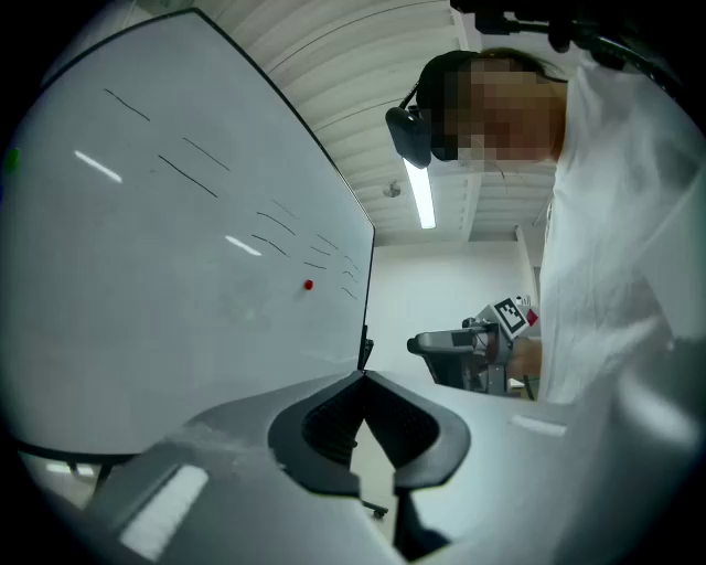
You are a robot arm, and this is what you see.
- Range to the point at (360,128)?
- 130.9 cm.
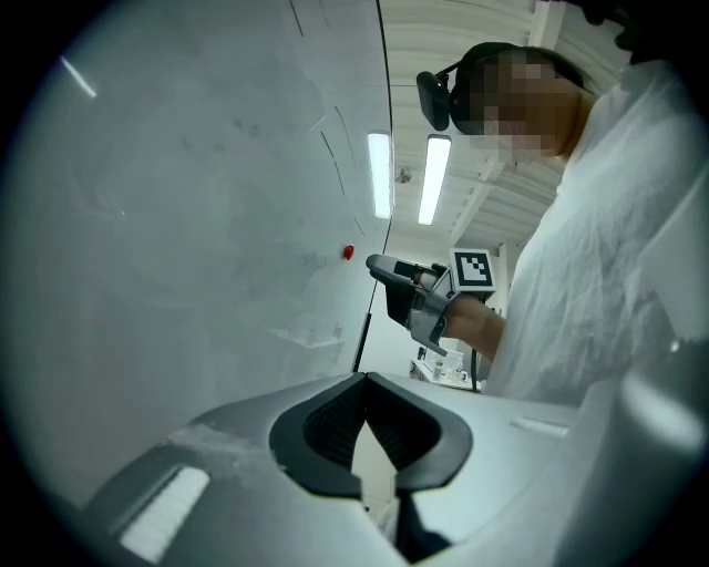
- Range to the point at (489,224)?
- 211.2 cm.
